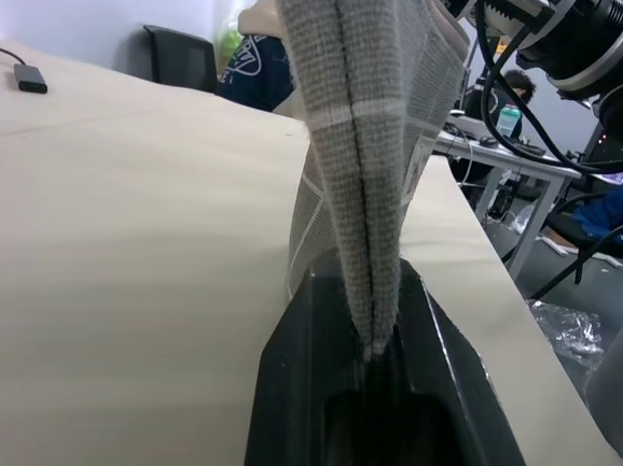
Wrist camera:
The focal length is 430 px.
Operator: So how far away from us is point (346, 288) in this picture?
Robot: 69 mm
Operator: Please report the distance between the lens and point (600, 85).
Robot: 278 mm
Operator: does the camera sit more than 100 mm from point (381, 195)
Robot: no
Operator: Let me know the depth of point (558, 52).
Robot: 269 mm
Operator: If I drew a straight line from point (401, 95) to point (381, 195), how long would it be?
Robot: 15 mm
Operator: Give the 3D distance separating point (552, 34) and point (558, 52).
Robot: 15 mm
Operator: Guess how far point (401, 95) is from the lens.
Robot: 61 mm
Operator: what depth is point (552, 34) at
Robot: 260 mm
